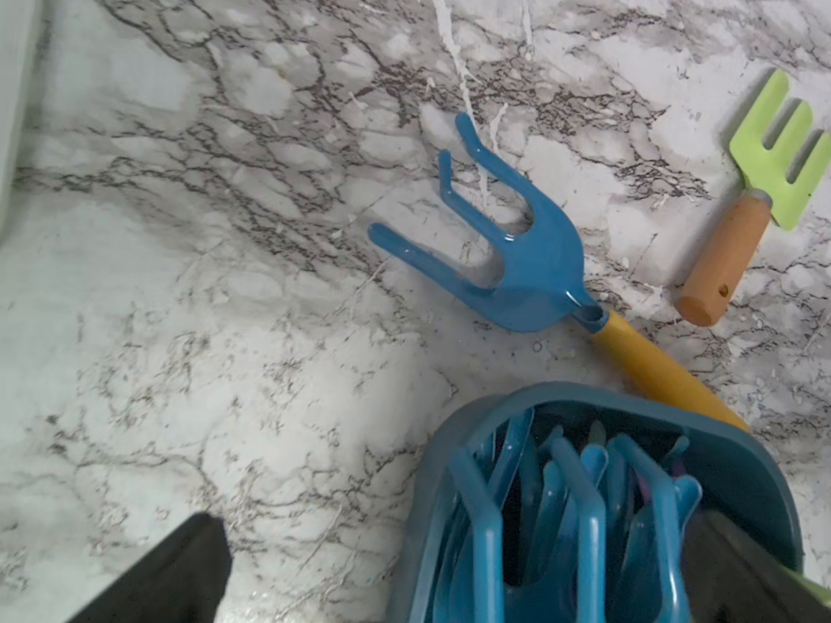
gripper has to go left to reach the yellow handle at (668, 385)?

No.

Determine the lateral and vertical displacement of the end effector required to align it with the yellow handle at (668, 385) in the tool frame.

Go 0.11 meters right and 0.07 meters down.

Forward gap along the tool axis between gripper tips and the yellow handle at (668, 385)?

Something like 0.12 meters.

